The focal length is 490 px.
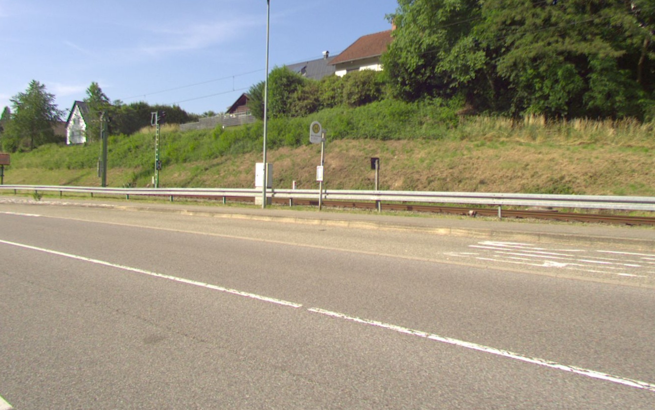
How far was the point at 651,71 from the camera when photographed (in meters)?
31.4

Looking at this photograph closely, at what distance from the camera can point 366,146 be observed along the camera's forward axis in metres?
31.1

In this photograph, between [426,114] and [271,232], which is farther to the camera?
[426,114]

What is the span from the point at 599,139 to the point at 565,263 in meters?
17.8

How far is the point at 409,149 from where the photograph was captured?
28869mm

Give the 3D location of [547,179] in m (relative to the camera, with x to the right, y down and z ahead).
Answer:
(9.40, -1.09, 21.56)

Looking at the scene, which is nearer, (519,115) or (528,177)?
(528,177)

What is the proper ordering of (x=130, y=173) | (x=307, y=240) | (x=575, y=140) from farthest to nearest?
1. (x=130, y=173)
2. (x=575, y=140)
3. (x=307, y=240)

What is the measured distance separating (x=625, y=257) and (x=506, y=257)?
2.05 m

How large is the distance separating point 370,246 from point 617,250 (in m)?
4.64

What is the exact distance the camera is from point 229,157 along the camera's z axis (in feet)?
138

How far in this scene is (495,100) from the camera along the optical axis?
32022 mm

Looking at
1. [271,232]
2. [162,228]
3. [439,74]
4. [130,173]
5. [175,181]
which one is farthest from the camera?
[130,173]

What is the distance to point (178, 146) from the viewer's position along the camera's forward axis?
2073 inches

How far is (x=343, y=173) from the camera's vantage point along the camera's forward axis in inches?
1174

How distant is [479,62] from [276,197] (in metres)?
15.3

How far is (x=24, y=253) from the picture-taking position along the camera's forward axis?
9740mm

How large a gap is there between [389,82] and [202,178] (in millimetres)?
17057

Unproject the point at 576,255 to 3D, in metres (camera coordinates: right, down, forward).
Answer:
(4.41, 0.86, 9.03)

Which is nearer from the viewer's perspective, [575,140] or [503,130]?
[575,140]

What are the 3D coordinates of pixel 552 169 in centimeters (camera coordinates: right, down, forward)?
(979, -153, 2192)

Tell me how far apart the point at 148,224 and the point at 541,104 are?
72.9ft

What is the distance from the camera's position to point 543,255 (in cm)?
903
